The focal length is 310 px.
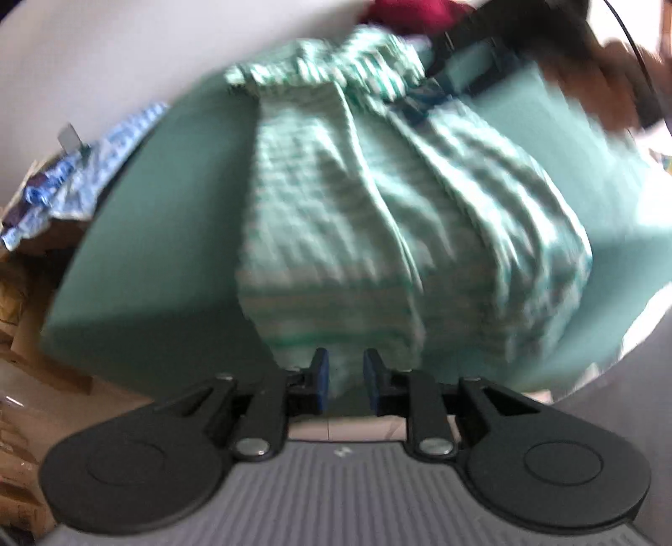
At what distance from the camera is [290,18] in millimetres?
604

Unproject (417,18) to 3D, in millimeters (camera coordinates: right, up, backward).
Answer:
(152, 554, -477)

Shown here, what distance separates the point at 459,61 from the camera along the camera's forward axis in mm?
174

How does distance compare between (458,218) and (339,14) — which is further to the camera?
(339,14)

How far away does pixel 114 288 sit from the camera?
254mm

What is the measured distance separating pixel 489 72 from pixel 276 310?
0.828 feet

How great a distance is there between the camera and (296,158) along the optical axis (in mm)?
290

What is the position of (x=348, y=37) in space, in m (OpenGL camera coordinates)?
(0.007, 0.507, -0.511)

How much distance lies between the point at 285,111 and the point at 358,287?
282 mm

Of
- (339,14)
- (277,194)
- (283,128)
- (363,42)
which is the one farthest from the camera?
(339,14)

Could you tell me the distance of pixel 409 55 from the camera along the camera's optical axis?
0.42 meters

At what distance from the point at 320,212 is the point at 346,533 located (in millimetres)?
227

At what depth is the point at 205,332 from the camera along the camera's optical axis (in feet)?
0.79

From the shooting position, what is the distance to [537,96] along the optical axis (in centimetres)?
34.3

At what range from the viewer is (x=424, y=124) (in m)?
0.29

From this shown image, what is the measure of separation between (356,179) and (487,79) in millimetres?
146

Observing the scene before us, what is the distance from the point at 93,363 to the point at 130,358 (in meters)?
0.08

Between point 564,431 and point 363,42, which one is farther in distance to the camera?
point 363,42

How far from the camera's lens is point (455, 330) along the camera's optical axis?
22.2 cm

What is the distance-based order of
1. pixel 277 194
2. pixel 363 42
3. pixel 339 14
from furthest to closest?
pixel 339 14
pixel 363 42
pixel 277 194

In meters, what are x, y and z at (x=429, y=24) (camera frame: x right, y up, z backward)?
(0.176, 0.536, -0.478)

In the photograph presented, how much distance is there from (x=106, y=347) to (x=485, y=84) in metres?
0.44
